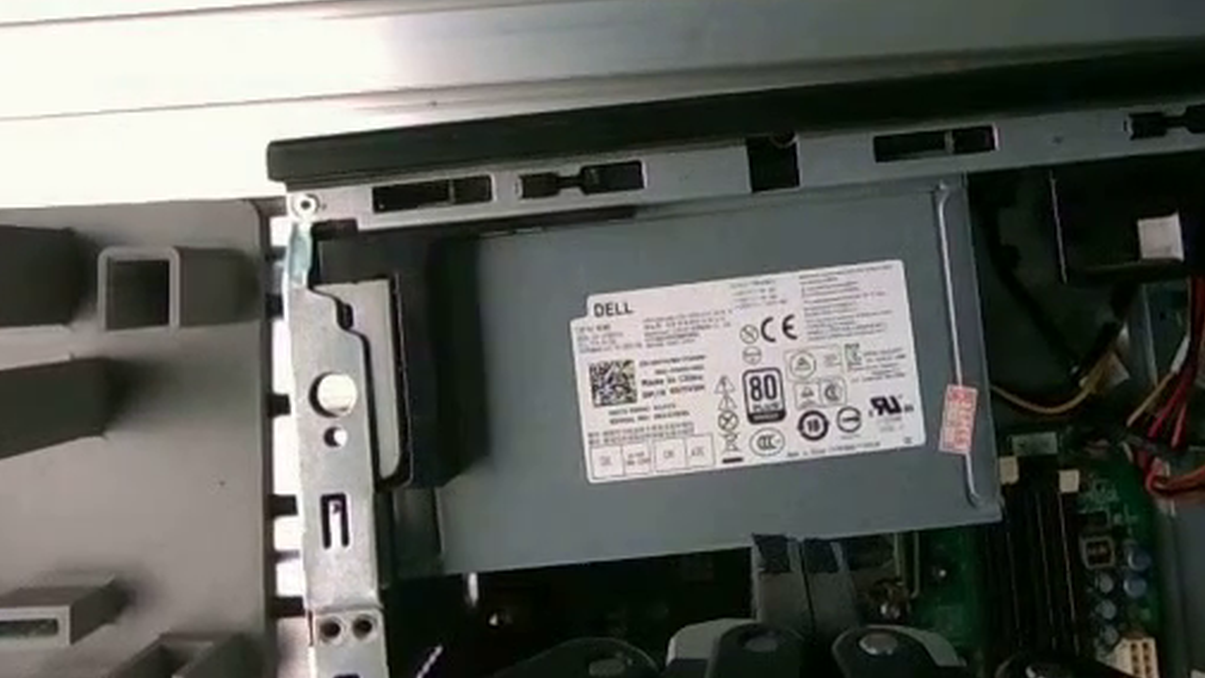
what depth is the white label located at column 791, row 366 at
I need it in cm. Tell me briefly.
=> Roughly 21.5 centimetres.
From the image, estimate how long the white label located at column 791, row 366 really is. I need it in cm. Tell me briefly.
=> I'd say 7.6 centimetres.
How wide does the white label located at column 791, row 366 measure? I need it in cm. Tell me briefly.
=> About 4.1 centimetres, judging by the image.
